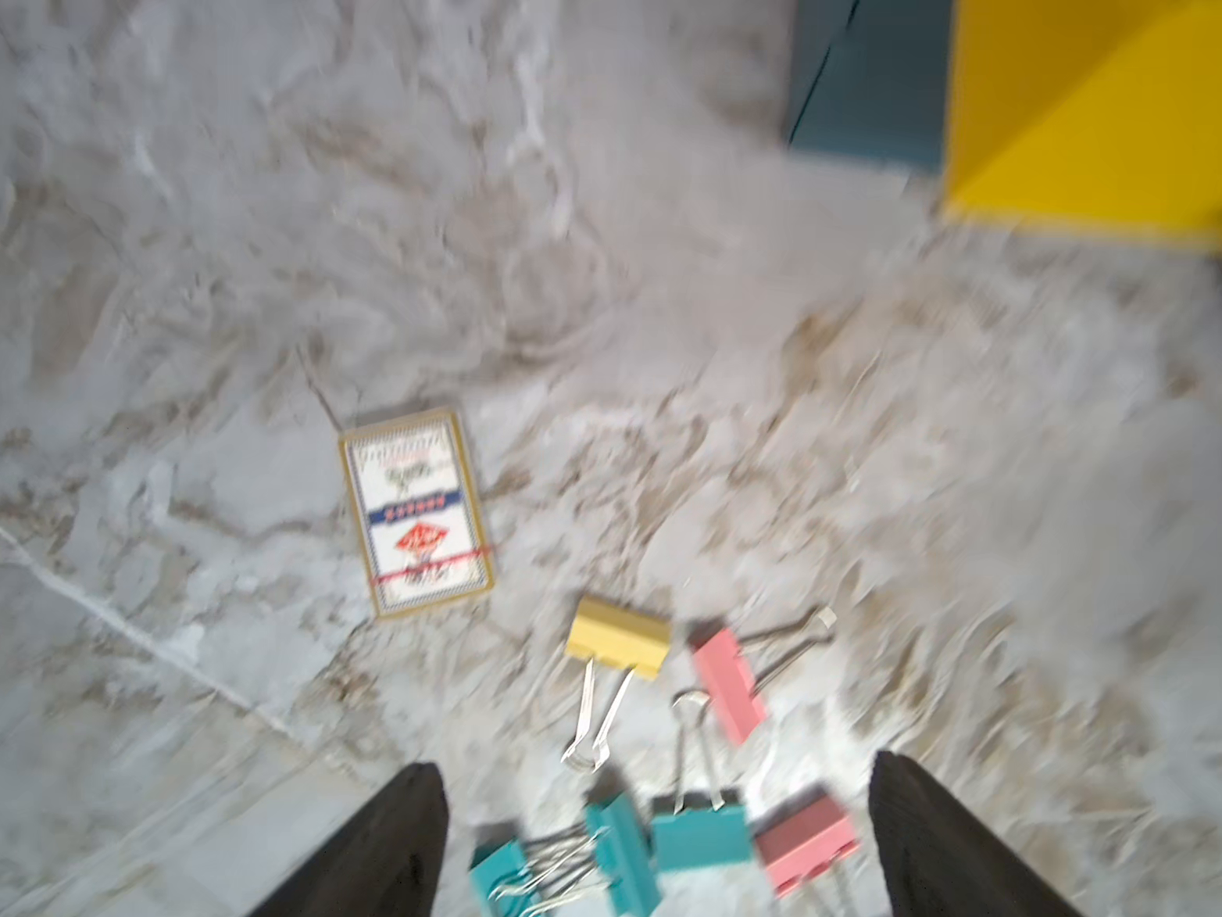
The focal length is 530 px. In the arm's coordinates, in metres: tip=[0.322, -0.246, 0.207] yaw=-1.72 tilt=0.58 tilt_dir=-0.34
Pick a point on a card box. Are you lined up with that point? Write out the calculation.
Card box: pixel (418, 510)
Where the gripper would land: (617, 627)
Gap right in the picture ≈ -0.101 m
Gap up in the picture ≈ 0.057 m
Picture right, in the arm's axes = (cos(yaw), sin(yaw)) = (cos(-1.72), sin(-1.72)) = (-0.149, -0.989)
Picture up, in the arm's axes = (-sin(yaw), cos(yaw)) = (0.989, -0.149)
Move = gap right × picture right + gap up × picture up = -0.101 × (-0.149, -0.989) + 0.057 × (0.989, -0.149) = (0.071, 0.091) m
New position = tip + move = (0.322, -0.246) + (0.071, 0.091) = (0.393, -0.155) m
Distance to move = √(0.071² + 0.091²) = 0.115 m
Lined up (within 0.02 m)? 0.115 ≥ 0.02, so no
